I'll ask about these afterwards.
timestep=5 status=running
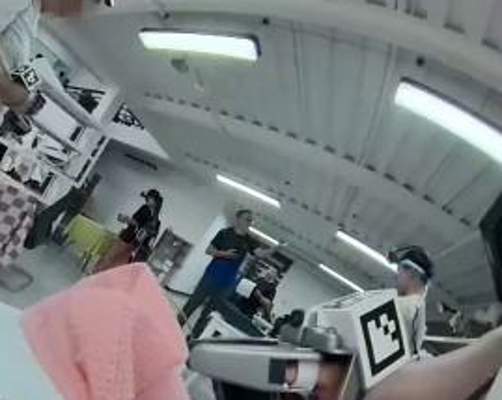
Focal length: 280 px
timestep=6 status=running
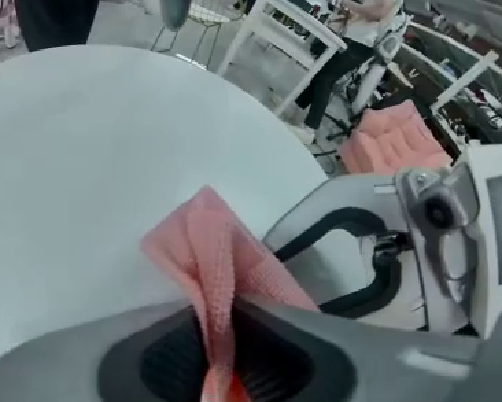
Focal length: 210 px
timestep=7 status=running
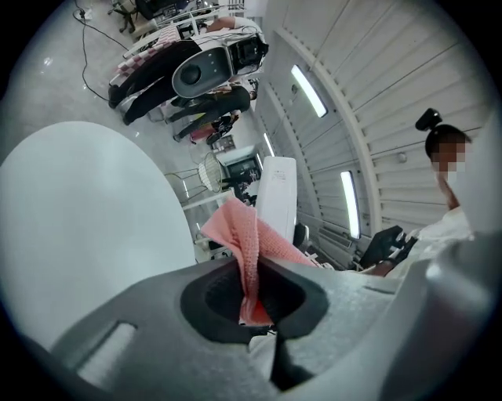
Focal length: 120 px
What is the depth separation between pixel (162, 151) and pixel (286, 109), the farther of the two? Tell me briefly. Pixel (286, 109) is 1.64 meters farther back.
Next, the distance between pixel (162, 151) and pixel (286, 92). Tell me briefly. They're about 3.50 meters apart.
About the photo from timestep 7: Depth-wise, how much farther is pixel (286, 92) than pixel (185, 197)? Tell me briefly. About 0.88 meters.
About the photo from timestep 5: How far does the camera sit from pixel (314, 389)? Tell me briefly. Its depth is about 0.21 meters.
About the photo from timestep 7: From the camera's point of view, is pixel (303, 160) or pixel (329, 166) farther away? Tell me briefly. Probably pixel (303, 160).
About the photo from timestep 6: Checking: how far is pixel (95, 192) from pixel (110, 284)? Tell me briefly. Around 0.07 meters, point to point.
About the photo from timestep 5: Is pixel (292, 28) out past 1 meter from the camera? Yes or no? Yes.
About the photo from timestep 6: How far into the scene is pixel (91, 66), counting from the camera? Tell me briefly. Approximately 0.16 meters.
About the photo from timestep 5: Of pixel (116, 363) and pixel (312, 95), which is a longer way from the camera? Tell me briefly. Pixel (312, 95), by depth.
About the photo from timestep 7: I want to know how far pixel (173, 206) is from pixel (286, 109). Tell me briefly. It comes to 4.13 meters.
